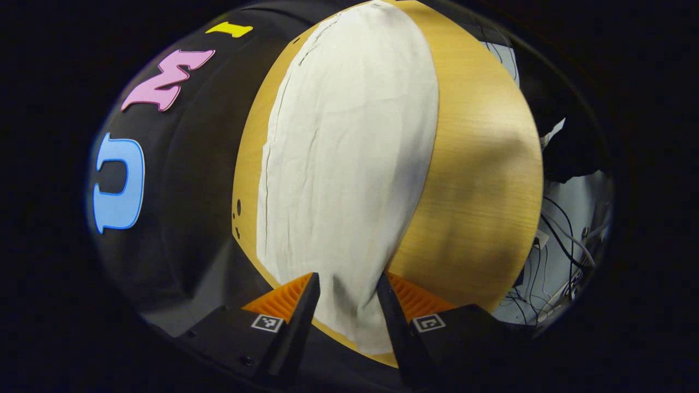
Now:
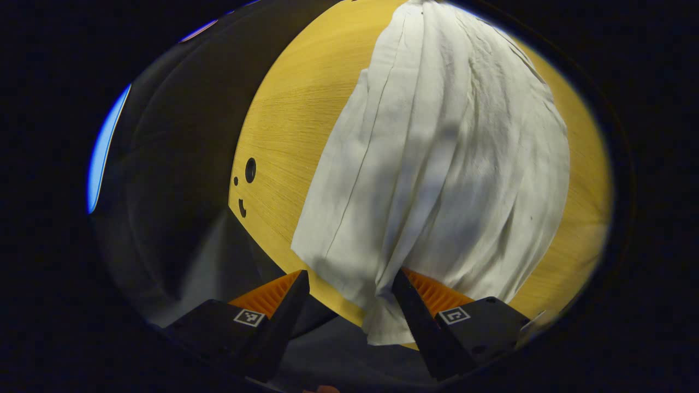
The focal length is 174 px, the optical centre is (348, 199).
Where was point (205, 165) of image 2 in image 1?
[213, 207]
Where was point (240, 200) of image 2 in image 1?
[236, 227]
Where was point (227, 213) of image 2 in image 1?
[231, 237]
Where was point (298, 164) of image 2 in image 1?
[252, 203]
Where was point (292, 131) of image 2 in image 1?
[249, 186]
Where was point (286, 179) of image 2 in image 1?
[249, 211]
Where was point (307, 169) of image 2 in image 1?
[254, 205]
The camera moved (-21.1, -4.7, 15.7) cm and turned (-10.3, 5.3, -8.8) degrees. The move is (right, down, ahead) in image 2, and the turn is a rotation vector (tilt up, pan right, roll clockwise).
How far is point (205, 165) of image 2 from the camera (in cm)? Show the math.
In image 1: (213, 207)
Lens distortion: too large to triangulate
Depth by eye ~ 28.2 cm
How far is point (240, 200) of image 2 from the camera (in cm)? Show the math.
In image 1: (236, 227)
Lens distortion: too large to triangulate
Depth by eye ~ 31.2 cm
